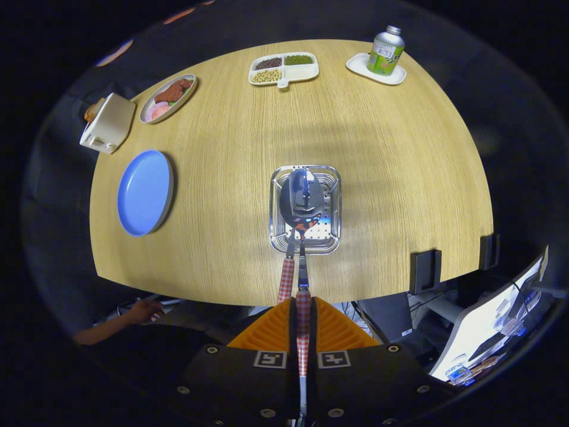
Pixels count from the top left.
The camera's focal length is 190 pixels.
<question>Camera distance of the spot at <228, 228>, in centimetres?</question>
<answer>31.4 cm</answer>
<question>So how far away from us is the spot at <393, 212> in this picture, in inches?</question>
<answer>10.5 in</answer>
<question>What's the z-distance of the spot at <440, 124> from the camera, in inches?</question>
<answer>10.1 in</answer>
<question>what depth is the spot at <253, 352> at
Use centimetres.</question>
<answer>6.3 cm</answer>
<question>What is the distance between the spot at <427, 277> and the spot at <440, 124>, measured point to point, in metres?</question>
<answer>0.341 m</answer>
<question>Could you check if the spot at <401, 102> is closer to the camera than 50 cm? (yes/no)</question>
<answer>yes</answer>
